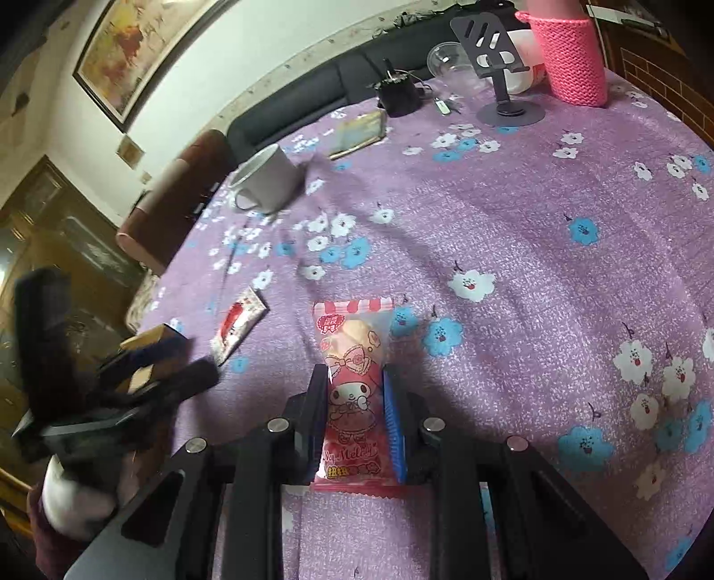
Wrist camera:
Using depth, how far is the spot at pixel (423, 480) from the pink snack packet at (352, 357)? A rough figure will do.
6cm.
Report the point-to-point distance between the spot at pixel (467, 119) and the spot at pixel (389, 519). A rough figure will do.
36cm.
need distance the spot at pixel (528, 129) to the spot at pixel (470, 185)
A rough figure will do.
11cm.
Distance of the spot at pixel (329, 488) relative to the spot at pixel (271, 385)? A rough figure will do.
10cm.
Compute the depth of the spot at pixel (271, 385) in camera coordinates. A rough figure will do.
18cm.
